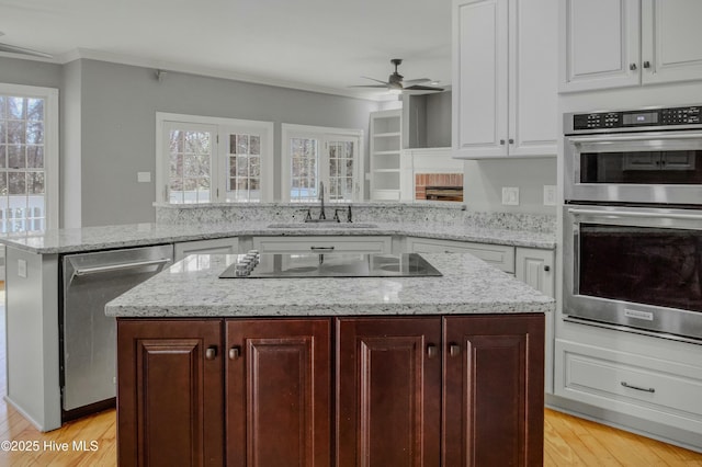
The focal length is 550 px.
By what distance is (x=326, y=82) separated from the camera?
798 cm

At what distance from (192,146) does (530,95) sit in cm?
500

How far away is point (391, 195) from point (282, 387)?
25.2 ft

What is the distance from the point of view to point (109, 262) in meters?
2.76

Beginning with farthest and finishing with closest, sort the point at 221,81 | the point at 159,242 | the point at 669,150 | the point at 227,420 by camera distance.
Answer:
the point at 221,81 > the point at 159,242 > the point at 669,150 > the point at 227,420

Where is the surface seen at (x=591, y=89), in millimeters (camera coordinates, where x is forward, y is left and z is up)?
(2625, -1150, 689)

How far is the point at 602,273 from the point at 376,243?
1.50 meters

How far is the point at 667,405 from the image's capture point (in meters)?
2.48

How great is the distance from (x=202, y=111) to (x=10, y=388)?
479 cm

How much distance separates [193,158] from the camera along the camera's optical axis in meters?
7.11

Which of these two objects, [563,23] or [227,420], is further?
[563,23]

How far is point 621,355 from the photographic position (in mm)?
2600

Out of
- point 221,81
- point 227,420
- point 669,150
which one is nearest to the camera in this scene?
point 227,420

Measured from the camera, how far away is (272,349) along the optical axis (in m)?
1.47

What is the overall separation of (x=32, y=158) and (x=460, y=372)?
644cm

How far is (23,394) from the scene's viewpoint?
110 inches

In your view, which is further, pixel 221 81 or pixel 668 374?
pixel 221 81

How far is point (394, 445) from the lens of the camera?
1479 millimetres

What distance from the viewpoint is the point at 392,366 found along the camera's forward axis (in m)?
1.48

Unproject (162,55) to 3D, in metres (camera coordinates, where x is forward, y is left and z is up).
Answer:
(6.29, 2.15, 2.04)

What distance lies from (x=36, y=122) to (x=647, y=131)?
20.9 ft

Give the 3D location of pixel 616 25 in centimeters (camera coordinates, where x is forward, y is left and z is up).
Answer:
(254, -123, 96)

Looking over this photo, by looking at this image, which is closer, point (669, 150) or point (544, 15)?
point (669, 150)
